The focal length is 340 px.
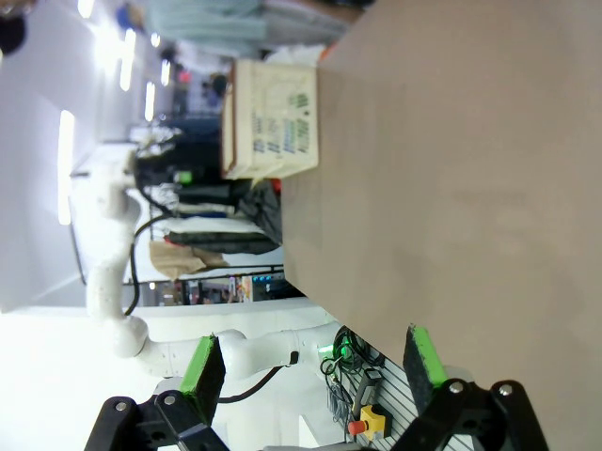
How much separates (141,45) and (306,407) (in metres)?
4.009

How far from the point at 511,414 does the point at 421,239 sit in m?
0.380

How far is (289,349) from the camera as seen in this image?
97.9 centimetres

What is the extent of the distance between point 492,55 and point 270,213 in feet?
5.437

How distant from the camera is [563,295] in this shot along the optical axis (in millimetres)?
233

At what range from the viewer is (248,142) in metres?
0.761

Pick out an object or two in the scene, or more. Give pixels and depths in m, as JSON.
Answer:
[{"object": "basket", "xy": [274, 123], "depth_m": 0.773}]

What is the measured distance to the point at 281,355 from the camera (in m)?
0.970

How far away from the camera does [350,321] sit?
673mm

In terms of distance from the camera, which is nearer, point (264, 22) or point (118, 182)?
point (118, 182)

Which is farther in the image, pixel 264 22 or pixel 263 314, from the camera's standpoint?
pixel 263 314

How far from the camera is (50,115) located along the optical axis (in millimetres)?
2277

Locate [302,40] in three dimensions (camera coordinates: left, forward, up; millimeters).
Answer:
(0, 1710, 1063)

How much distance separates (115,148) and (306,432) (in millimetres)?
2368

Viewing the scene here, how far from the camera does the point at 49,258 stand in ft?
7.393

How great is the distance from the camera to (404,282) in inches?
19.10

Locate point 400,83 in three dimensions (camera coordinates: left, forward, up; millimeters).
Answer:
(-145, 464, 221)

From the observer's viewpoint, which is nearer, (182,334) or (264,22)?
(264,22)
